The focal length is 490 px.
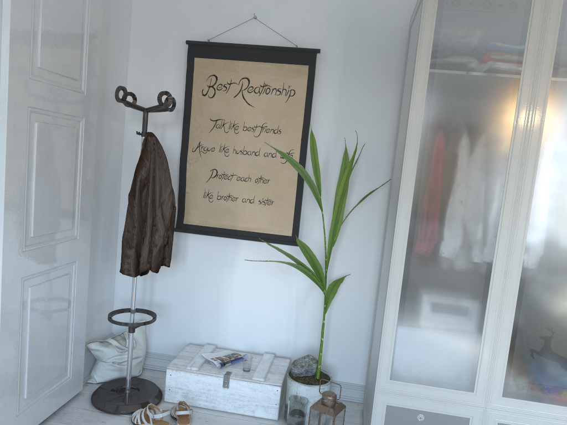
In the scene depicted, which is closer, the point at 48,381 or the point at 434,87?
the point at 48,381

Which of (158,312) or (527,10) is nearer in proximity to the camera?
(158,312)

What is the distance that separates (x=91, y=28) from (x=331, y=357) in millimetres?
2225

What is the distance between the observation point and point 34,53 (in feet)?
6.61

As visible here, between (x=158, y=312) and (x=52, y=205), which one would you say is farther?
(x=158, y=312)

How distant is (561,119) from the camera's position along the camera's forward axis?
423 cm

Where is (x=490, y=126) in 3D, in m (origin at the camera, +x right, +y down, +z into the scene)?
(1.89, -0.87, 4.48)

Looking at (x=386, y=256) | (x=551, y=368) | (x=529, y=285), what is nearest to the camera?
(x=386, y=256)

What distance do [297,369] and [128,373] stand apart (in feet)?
3.02

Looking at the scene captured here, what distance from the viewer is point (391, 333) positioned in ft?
7.08

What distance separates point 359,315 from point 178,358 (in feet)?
3.55

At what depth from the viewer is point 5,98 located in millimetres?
1884

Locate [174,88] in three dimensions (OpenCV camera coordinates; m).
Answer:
(-0.65, -0.80, 2.95)

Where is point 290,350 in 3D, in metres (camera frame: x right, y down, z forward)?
(0.05, 0.79, 3.00)

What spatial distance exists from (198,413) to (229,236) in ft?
3.29

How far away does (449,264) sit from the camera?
4.39 meters

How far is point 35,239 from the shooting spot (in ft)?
7.10

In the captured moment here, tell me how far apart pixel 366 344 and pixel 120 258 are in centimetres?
162

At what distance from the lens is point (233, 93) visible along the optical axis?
287cm

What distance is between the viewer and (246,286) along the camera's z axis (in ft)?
9.86

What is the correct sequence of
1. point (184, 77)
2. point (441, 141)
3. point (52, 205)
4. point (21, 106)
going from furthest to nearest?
point (441, 141) → point (184, 77) → point (52, 205) → point (21, 106)

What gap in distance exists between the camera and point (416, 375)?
4.12 metres

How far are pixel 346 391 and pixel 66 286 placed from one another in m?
1.69
